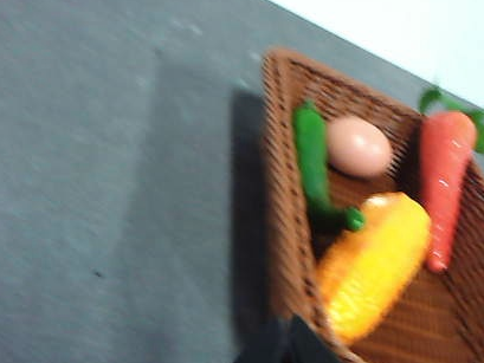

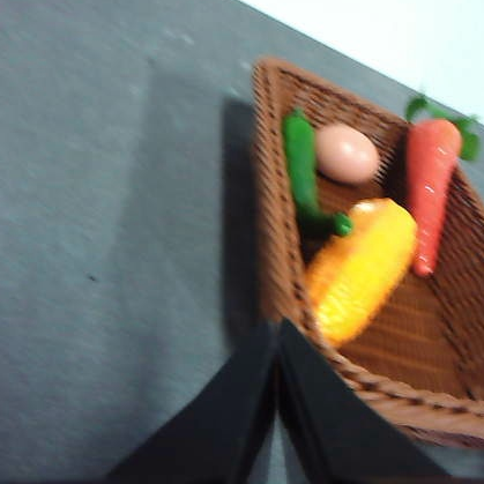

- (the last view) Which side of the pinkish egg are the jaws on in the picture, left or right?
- left
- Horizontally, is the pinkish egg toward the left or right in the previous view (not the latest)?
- right
